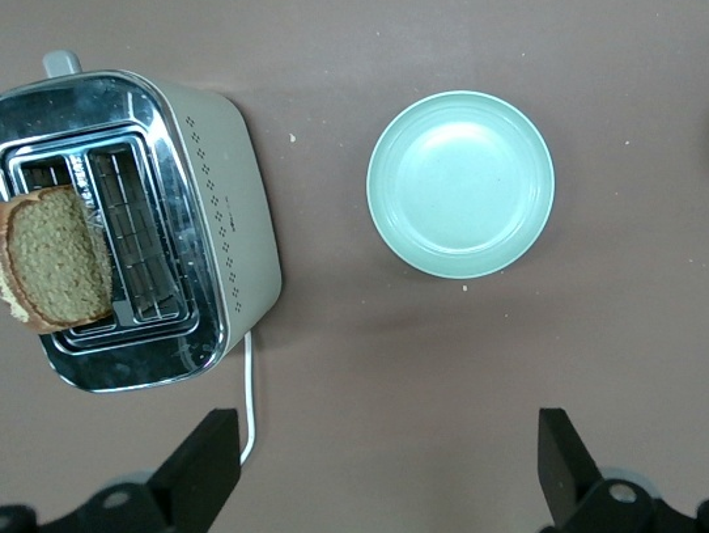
### In a top-bottom mirrored copy of this photo, which side shows the toaster at column 155, row 155, right or left?
left

### Splitting the photo down the middle, which half would be wrong to throw away if the blue plate at column 461, row 178 is needed, right or left?
right

